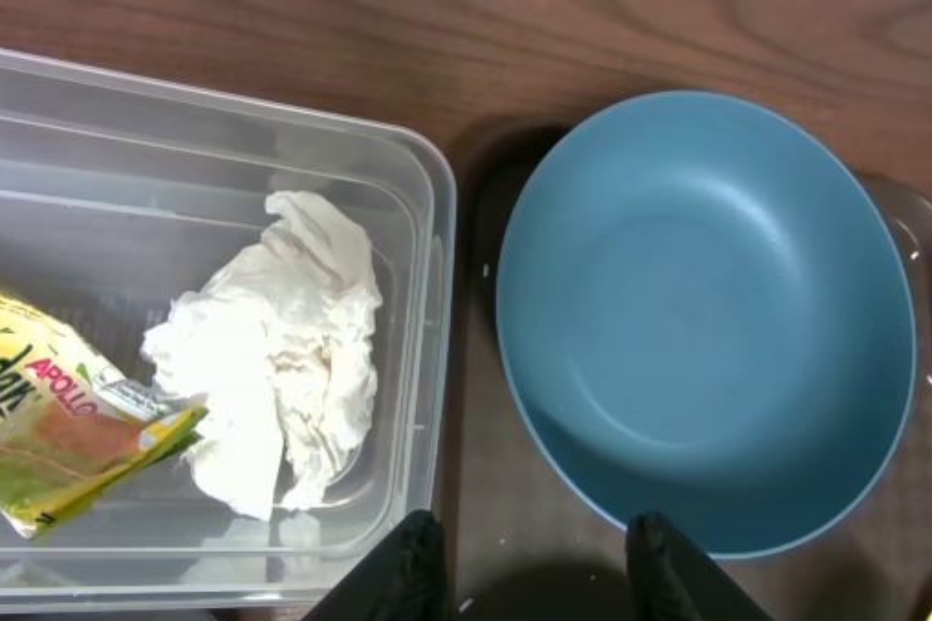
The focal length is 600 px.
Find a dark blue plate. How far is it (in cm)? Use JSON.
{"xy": [704, 312], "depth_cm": 30.4}
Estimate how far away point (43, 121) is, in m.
0.175
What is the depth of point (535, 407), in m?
0.256
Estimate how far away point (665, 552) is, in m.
0.077
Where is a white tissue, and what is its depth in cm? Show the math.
Location: (260, 347)
Edge pixels: (190, 464), (371, 265)
Span in the image = √((371 - 190)² + (464 - 265)²) = 269 px
Actual span ≈ 9.0 cm
Depth = focal length · actual span / span in the image = 600 · 9.0 / 269 = 20.1 cm
